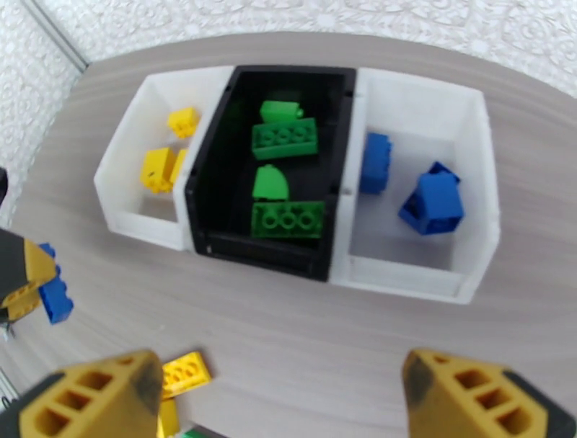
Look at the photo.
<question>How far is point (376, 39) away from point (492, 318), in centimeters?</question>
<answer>38.0 centimetres</answer>
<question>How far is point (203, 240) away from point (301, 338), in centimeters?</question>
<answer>12.0 centimetres</answer>
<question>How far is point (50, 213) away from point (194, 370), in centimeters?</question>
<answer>36.1 centimetres</answer>
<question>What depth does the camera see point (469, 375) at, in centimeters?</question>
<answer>7.0 centimetres</answer>
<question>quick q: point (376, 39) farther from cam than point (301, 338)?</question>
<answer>yes</answer>
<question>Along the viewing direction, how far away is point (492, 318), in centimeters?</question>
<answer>21.8 centimetres</answer>
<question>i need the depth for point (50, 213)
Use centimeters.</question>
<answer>37.4 centimetres</answer>
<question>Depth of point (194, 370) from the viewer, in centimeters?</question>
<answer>24.5 centimetres</answer>
